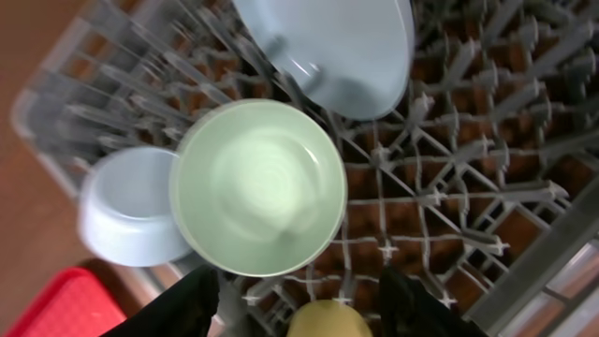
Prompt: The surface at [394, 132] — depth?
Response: 314 mm.

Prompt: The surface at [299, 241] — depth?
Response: 210 mm.

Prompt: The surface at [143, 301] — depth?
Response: 371 mm.

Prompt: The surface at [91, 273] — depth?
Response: 382 mm.

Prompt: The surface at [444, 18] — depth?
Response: 314 mm.

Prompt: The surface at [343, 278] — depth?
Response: 305 mm.

